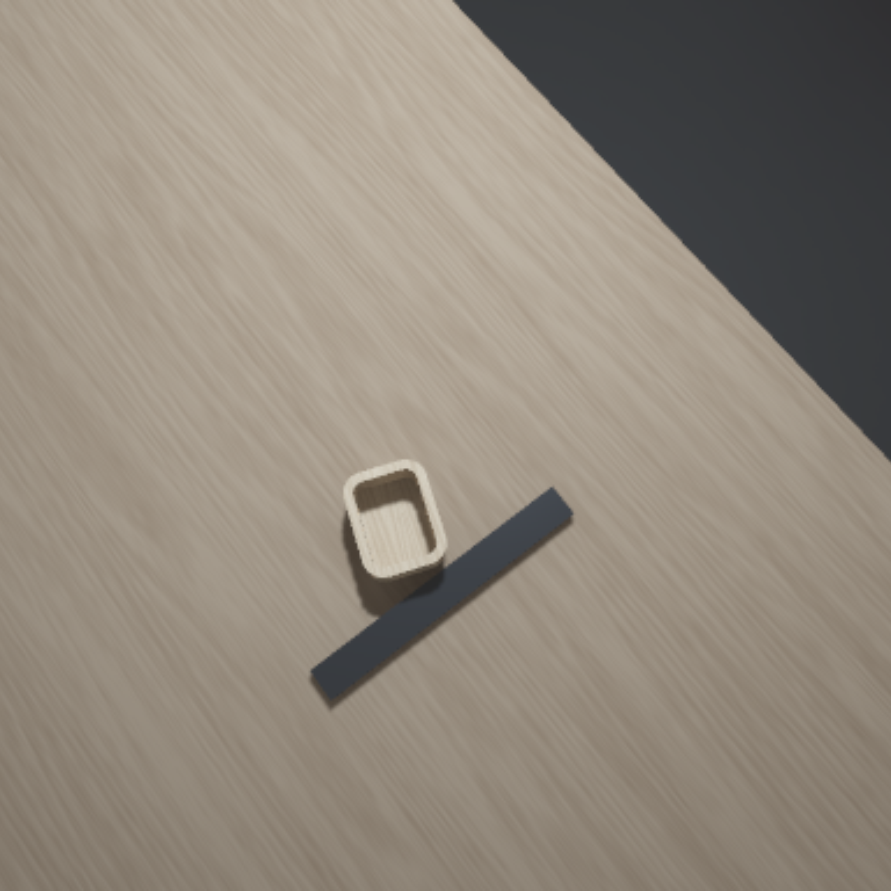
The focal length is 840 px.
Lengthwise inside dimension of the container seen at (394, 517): 71 mm
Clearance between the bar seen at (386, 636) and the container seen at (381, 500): 6 mm
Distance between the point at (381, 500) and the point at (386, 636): 112 mm
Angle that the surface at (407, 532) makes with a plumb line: 90°
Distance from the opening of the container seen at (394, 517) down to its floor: 33 mm
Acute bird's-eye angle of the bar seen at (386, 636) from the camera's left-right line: 37°
